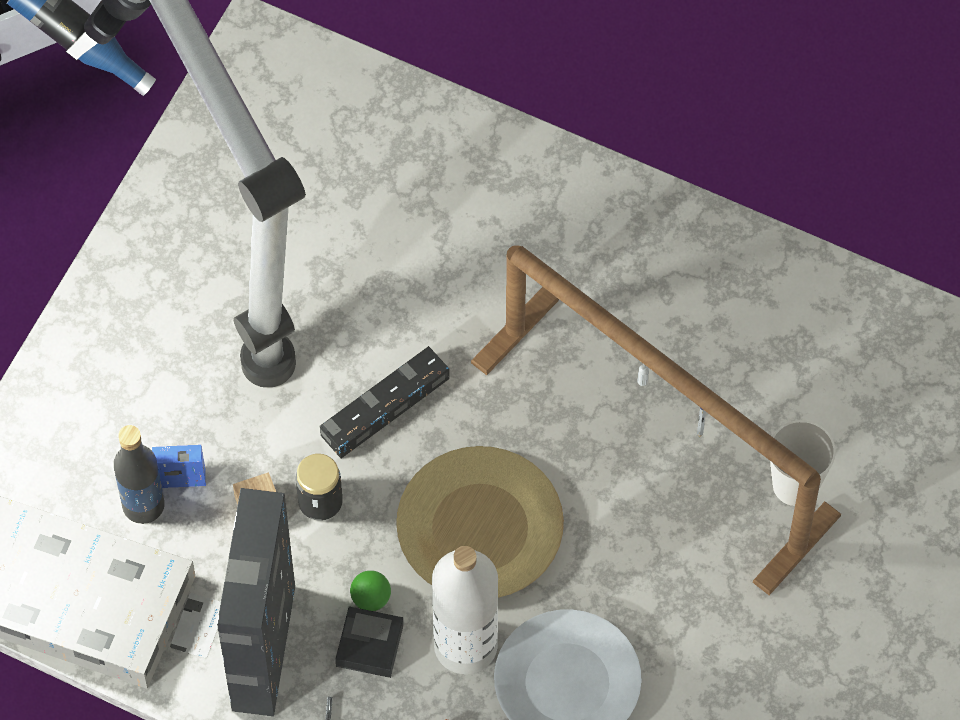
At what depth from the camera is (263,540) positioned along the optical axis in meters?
4.880

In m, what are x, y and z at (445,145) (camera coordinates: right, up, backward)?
(-0.051, 0.317, -5.508)

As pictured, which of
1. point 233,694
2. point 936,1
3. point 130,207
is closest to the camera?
point 233,694

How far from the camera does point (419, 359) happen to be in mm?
5314

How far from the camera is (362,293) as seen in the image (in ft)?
17.718

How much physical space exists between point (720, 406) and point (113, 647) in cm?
89.1

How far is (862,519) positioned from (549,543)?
443 millimetres

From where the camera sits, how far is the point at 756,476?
5.272 m

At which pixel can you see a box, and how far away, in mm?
(256,602), 4842 mm

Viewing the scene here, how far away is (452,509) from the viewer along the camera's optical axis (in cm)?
524.6

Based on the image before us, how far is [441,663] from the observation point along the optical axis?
5.146 meters

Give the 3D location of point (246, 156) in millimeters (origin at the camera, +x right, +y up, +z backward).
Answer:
(-299, 261, -4779)

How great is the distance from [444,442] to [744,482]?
0.428 m

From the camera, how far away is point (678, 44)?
6.523 meters

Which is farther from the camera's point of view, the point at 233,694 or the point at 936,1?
the point at 936,1

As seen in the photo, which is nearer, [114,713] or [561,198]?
[561,198]

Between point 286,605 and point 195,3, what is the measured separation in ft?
5.772

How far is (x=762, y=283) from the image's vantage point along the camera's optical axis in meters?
5.407
